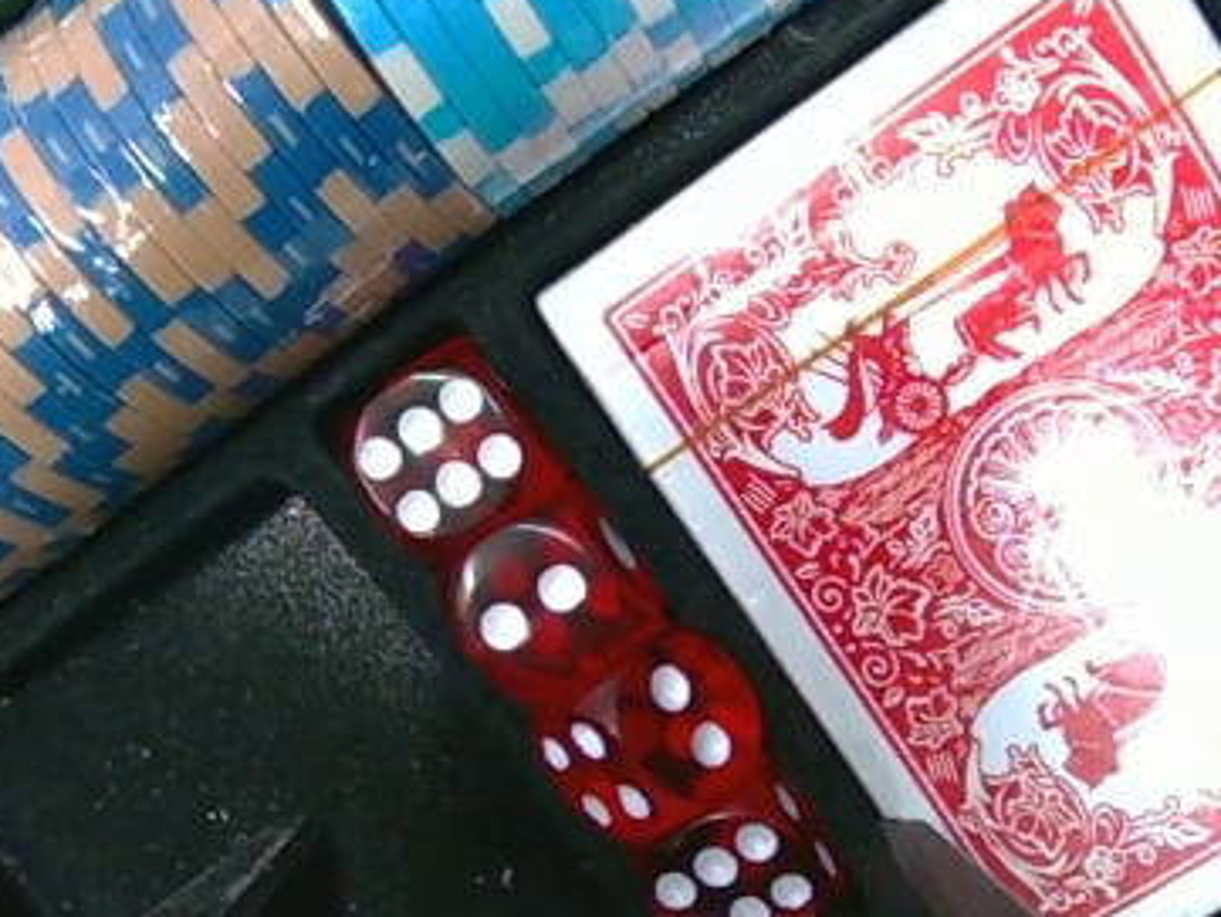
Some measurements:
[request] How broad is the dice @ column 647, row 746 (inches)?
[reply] Approx. 0.9 inches.
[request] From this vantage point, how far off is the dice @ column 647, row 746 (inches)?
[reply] Approx. 5.9 inches.
